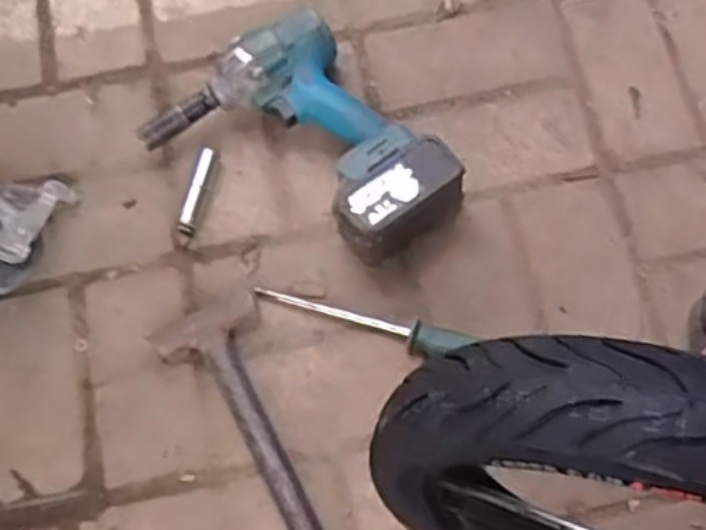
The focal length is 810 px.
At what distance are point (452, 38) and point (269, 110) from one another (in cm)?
19.7

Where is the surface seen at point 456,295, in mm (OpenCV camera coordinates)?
(94, 28, 724)

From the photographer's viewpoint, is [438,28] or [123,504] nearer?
[123,504]

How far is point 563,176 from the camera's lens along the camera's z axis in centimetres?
75.6

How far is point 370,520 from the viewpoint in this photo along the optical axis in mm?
658

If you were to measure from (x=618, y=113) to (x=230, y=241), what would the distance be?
1.268 ft

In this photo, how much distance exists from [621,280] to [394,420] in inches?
13.61

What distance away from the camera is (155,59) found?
2.711 ft

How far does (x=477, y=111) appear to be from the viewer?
2.571 ft

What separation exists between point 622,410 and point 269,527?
0.40 meters

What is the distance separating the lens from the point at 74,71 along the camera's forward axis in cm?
82.3

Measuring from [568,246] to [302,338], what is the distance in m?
0.25

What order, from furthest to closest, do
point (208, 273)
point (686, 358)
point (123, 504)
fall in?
point (208, 273), point (123, 504), point (686, 358)

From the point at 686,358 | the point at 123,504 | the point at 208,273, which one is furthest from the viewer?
the point at 208,273

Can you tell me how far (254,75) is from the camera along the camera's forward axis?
0.76 metres

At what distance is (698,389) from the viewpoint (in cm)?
35.0

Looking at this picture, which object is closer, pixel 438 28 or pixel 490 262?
pixel 490 262

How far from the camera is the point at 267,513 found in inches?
26.36

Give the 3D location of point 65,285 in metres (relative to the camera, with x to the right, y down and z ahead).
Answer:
(-0.256, 0.020, 0.755)

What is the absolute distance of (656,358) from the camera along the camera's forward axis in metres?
0.36

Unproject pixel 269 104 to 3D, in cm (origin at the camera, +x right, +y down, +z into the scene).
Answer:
(-7.4, -14.4, 76.1)

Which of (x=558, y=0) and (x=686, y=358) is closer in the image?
(x=686, y=358)

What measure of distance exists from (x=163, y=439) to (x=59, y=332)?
14.0 centimetres
